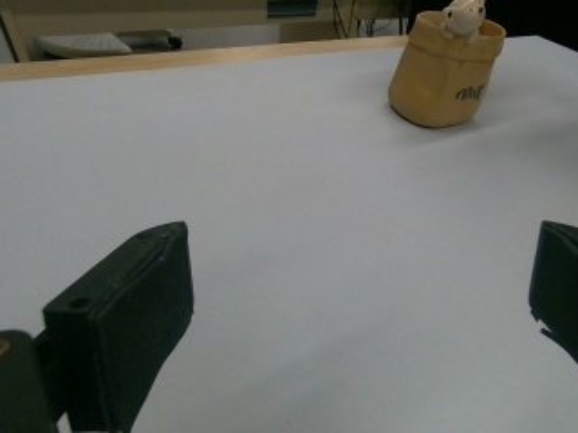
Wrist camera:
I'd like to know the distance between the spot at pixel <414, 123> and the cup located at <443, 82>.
Approx. 0.043 m.
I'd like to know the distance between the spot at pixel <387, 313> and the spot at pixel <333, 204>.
Approx. 0.082 m.
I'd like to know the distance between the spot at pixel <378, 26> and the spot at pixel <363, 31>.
Approx. 0.073 m.
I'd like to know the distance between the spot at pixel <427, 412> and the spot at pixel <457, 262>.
Approx. 0.090 m.
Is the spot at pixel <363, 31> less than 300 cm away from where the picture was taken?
Yes.
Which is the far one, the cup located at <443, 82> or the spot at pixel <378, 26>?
The spot at pixel <378, 26>.
